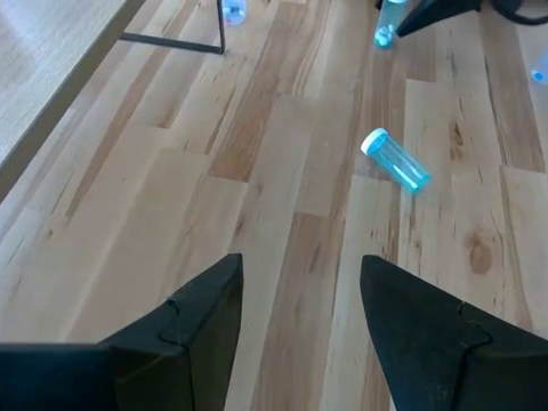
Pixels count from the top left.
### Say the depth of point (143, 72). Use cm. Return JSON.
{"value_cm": 40.2}

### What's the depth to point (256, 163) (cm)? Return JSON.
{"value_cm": 33.9}

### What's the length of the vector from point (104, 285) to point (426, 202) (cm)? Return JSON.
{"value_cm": 27.1}

